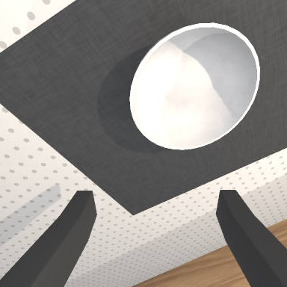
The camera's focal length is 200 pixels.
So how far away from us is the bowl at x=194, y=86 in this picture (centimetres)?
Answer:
23.7 centimetres
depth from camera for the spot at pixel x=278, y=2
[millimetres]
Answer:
195 millimetres
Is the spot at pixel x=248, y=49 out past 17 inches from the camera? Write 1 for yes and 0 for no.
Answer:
0
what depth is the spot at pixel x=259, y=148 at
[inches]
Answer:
12.8 inches
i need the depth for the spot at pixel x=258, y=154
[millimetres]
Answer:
335 millimetres
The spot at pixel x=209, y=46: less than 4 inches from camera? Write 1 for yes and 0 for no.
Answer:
0
